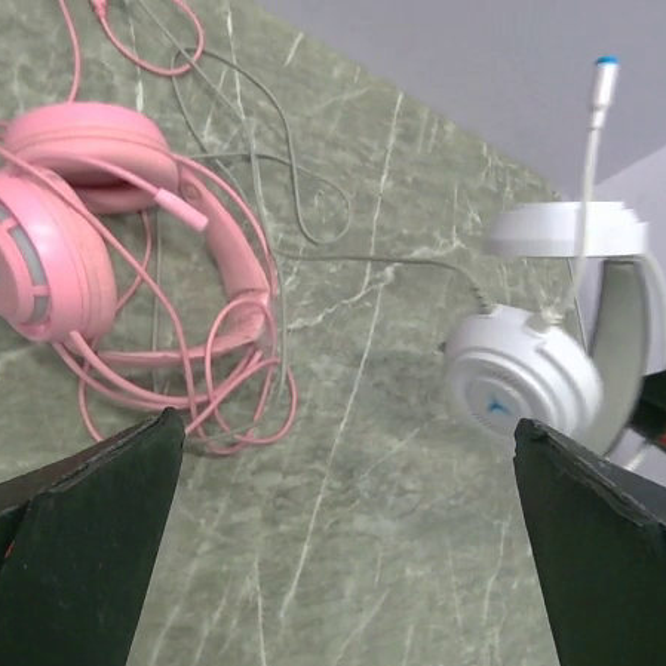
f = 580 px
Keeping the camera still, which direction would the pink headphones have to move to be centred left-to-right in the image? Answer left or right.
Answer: right
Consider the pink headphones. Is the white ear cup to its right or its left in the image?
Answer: right
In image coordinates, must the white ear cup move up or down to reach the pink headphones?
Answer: up
